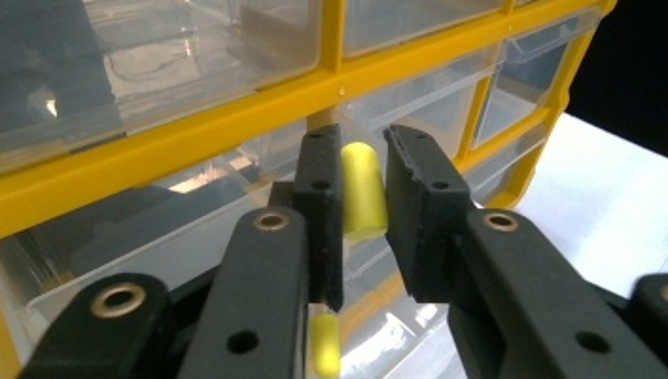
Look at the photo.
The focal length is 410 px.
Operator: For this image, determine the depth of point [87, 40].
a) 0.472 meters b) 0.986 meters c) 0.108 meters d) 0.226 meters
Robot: c
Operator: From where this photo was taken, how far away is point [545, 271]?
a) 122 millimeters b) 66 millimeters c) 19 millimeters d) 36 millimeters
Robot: b
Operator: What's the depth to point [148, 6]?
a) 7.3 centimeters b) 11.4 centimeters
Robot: b
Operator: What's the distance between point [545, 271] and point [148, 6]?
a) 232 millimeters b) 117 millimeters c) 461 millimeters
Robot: b
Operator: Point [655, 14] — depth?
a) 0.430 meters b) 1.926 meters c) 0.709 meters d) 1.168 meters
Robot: c
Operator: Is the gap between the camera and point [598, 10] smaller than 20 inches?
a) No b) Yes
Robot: b
